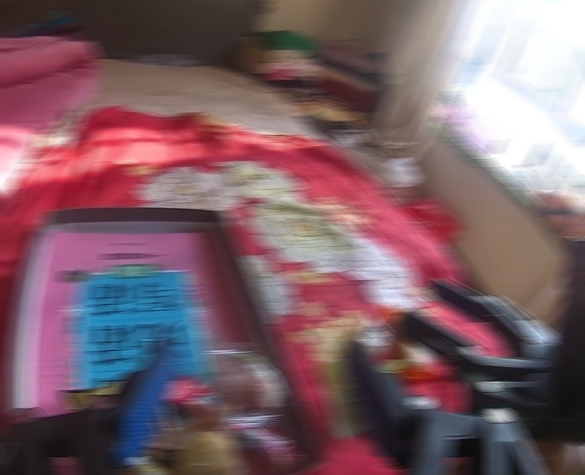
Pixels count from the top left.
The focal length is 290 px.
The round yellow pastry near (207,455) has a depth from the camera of 5.4 inches.
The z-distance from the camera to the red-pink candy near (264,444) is 6.7 inches.
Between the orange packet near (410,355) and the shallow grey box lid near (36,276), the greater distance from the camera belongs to the orange packet.
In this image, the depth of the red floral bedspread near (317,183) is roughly 23.4 inches.
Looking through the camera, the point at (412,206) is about 65.1 inches away.
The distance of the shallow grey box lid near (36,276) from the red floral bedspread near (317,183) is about 20.4 inches.
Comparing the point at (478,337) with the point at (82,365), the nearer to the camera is the point at (82,365).
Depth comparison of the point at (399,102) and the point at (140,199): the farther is the point at (399,102).
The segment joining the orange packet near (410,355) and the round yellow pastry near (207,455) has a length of 9.9 inches.
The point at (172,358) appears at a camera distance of 4.0 inches.
